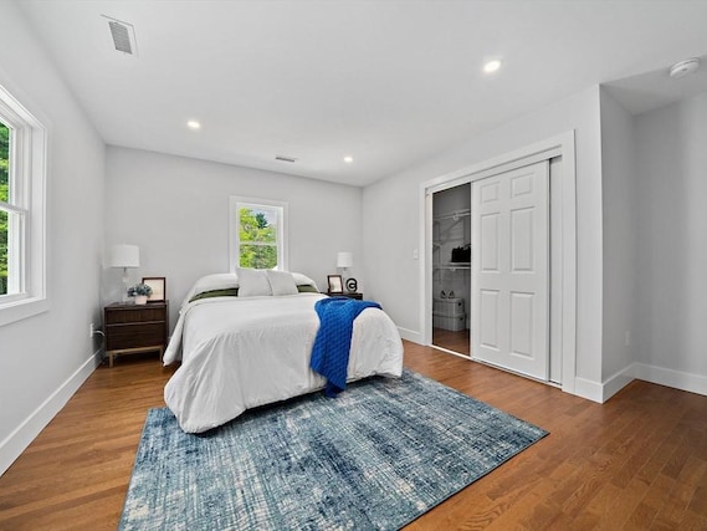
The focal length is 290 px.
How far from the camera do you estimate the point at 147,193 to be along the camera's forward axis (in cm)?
365

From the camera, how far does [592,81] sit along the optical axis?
94.1 inches

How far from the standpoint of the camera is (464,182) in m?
3.50

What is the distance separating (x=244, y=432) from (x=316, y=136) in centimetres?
291

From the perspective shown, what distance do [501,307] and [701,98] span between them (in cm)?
235

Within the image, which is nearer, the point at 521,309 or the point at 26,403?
the point at 26,403

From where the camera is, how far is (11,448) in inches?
60.0

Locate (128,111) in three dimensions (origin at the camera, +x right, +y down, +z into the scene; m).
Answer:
(-2.15, -1.47, 2.73)

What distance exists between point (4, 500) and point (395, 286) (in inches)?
160

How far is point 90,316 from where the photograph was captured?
292 cm

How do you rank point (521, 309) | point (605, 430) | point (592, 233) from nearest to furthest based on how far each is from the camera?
point (605, 430)
point (592, 233)
point (521, 309)

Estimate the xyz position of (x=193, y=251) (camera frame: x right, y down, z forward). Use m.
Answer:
(-2.18, -0.18, 3.91)

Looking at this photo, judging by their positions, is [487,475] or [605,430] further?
[605,430]

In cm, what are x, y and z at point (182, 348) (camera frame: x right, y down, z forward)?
(-191, 92, 319)

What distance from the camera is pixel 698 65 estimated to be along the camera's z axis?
7.17 ft

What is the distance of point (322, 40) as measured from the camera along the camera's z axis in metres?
1.90

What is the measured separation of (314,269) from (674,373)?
4.17 meters

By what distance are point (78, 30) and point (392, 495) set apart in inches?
126

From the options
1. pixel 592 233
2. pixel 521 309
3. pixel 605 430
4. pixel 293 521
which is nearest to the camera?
pixel 293 521

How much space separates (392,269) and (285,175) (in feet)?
7.32

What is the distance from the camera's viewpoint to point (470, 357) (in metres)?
3.49

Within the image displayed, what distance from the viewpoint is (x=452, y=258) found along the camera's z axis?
4955 mm

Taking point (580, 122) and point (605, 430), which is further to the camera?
point (580, 122)
